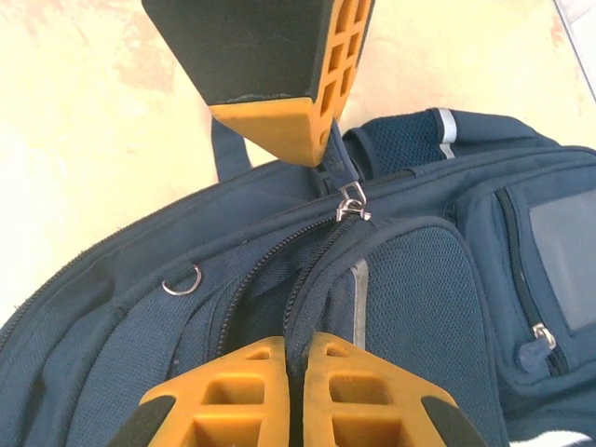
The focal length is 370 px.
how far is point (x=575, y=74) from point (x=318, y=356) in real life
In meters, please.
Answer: Approx. 0.545 meters.
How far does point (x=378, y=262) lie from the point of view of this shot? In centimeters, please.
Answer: Approx. 13.5 centimeters.
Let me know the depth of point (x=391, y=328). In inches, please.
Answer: Approx. 5.3 inches.
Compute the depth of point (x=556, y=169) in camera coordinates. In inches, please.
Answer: Approx. 9.5 inches.
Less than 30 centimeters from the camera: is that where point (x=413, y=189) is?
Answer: Yes.
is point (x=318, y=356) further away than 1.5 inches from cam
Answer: Yes.
